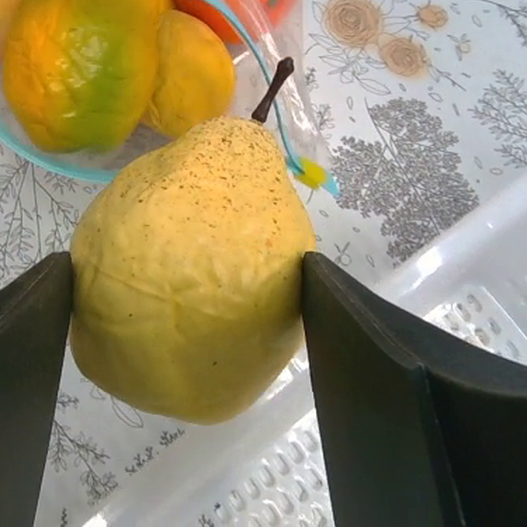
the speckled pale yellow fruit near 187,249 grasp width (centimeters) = 6
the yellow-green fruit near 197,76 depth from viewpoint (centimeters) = 28
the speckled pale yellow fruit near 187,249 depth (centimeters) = 13
